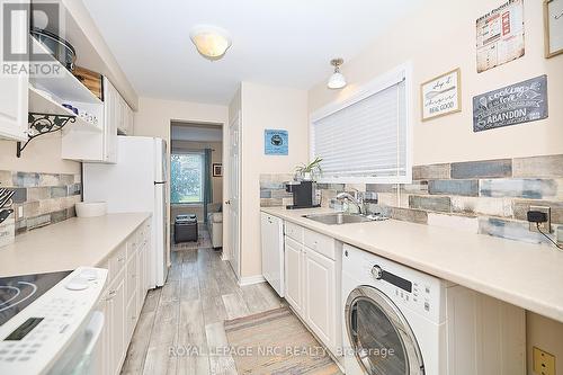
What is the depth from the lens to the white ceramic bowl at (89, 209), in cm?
232.0
